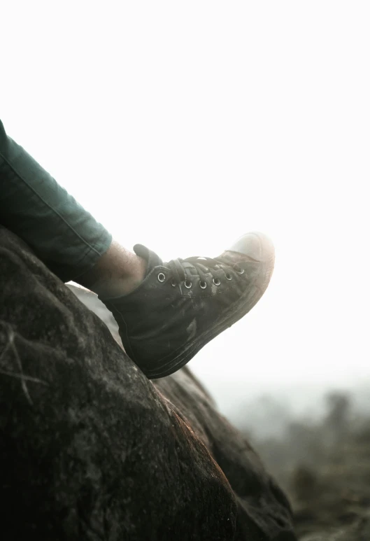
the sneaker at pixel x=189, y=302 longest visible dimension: 9.3 inches
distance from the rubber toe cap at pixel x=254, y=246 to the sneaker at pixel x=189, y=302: 6.3 inches
